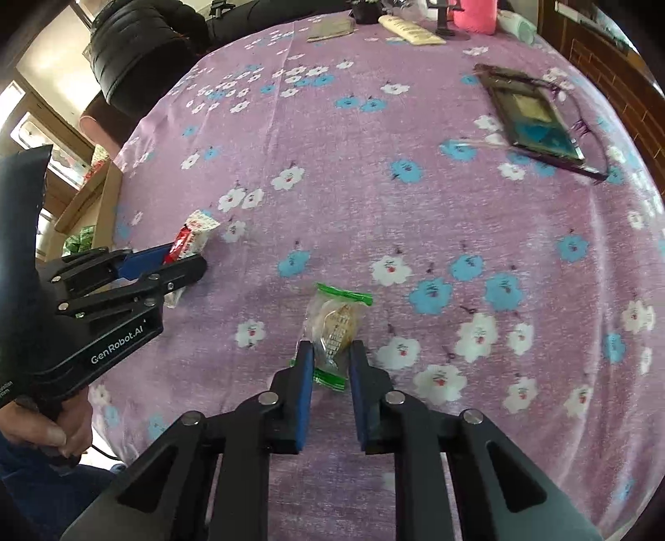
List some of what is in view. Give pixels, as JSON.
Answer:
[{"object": "green-edged clear snack packet", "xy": [334, 333]}]

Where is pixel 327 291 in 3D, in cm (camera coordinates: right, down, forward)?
(-0.2, 0.6, 13.7)

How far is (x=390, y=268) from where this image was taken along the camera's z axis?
0.137m

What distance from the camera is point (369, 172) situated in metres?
0.162

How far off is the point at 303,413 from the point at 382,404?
0.025m

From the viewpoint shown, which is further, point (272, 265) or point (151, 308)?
point (272, 265)

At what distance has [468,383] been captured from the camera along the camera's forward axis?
10.5 cm

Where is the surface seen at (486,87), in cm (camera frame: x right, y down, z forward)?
(15.5, -19.4, 16.4)

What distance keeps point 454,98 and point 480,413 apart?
244 millimetres

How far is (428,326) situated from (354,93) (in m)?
0.222

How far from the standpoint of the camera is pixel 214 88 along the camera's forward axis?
0.301m

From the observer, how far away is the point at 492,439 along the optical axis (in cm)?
5.0

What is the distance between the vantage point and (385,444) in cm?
6.1

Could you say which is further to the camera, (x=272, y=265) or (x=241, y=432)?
(x=272, y=265)

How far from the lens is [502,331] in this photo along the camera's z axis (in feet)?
0.353

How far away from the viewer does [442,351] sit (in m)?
0.114

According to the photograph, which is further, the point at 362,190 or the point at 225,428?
the point at 362,190

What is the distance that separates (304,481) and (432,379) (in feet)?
0.288
